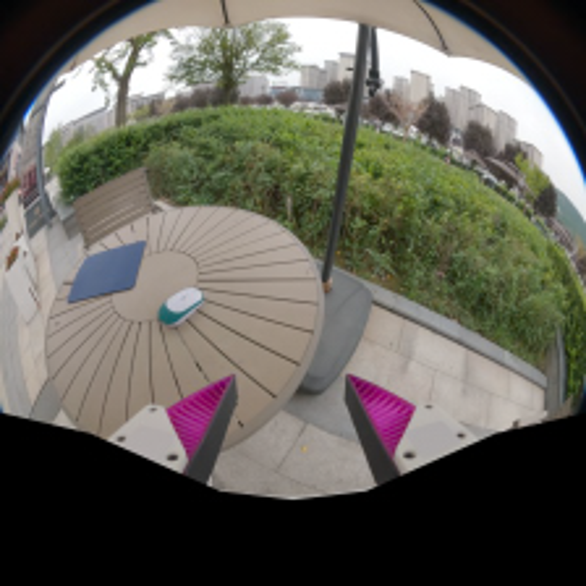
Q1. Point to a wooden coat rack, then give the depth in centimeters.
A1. wooden coat rack not visible

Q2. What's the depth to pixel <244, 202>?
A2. 196.5 centimetres

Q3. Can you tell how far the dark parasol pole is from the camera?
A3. 76.4 centimetres

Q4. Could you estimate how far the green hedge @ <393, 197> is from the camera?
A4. 132.9 centimetres

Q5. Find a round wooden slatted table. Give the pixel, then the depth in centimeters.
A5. <223, 341>, 39.0 centimetres

